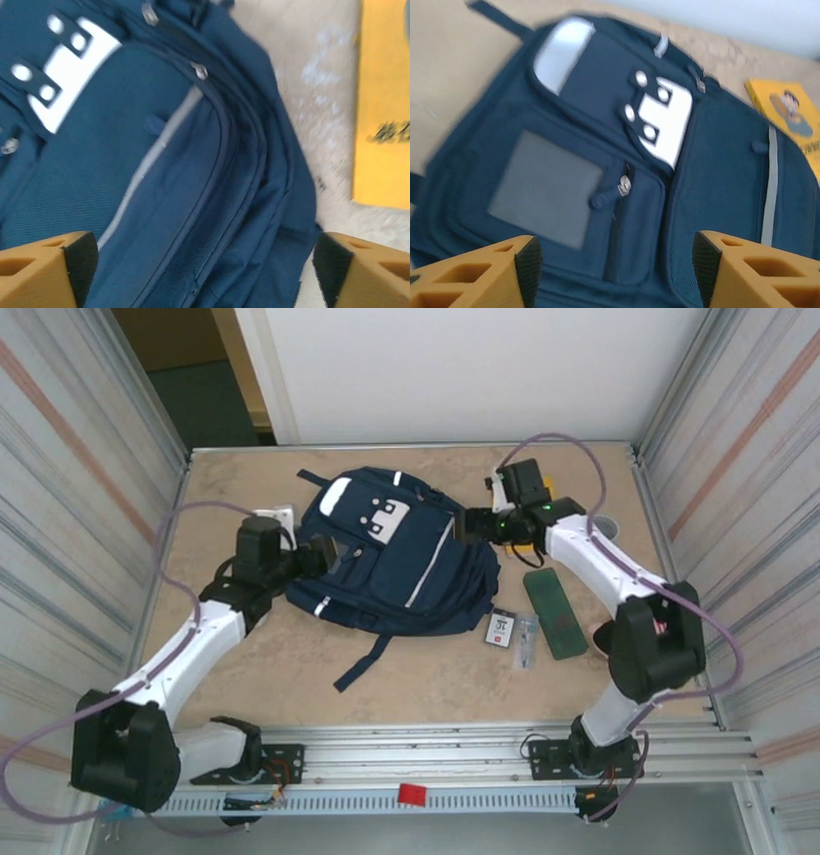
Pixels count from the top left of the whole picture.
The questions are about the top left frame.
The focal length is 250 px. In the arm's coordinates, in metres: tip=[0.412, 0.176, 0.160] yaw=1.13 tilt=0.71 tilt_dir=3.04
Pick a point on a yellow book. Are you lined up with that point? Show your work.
Yellow book: at (384, 109)
Going straight down, the gripper lands at: (237, 226)
Gap right in the picture ≈ 0.111 m
Gap up in the picture ≈ 0.086 m
Picture right, in the arm's axes = (cos(yaw), sin(yaw)) = (cos(1.13), sin(1.13)) = (0.427, 0.904)
Picture up, in the arm's axes = (-sin(yaw), cos(yaw)) = (-0.904, 0.427)
Move = gap right × picture right + gap up × picture up = 0.111 × (0.427, 0.904) + 0.086 × (-0.904, 0.427) = (-0.030, 0.137) m
New position = tip + move = (0.412, 0.176) + (-0.030, 0.137) = (0.382, 0.313) m
Distance to move = √((-0.030)² + 0.137²) = 0.140 m
Lined up (within 0.02 m)? 0.140 ≥ 0.02, so no
